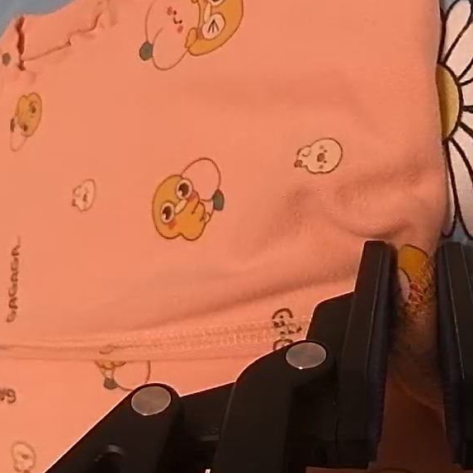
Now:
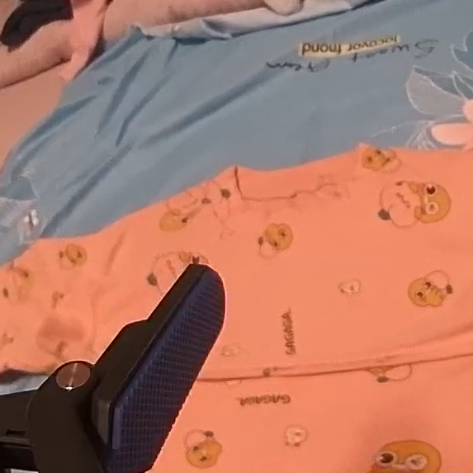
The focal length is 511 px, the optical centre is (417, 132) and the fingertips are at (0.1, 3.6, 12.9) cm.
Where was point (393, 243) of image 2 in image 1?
[147, 104]
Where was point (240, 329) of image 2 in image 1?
out of view
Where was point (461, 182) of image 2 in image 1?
out of view
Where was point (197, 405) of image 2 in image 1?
out of view
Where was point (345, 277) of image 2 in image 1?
[81, 177]
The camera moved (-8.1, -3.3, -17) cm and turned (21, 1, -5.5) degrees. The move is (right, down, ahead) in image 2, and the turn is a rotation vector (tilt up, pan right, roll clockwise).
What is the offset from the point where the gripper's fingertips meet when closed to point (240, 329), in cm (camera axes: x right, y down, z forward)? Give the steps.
In image 1: out of view, so can't triangulate
Estimated depth ~ 28.7 cm
Right of the camera ~ -11.0 cm
Down from the camera ~ 12.2 cm
From the fingertips = (right, down, depth) - fingertips = (-11.0, 12.2, 28.7) - (0.1, 3.6, 12.9) = (-11.1, 8.6, 15.8) cm
If I closed now, would that point be between the fingertips? no
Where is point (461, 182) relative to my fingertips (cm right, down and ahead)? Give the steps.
In image 1: out of view, so can't triangulate
Estimated depth ~ 34.2 cm
Right of the camera = (x - centre x) * depth / focal length = (461 - 417) * 34.2 / 511 = 2.9 cm
Down from the camera = (y - centre y) * depth / focal length = (182 - 132) * 34.2 / 511 = 3.3 cm
From the fingertips = (right, down, depth) - fingertips = (2.9, 3.3, 34.2) - (0.1, 3.6, 12.9) = (2.8, -0.3, 21.3) cm
If I closed now, would that point be between the fingertips? no
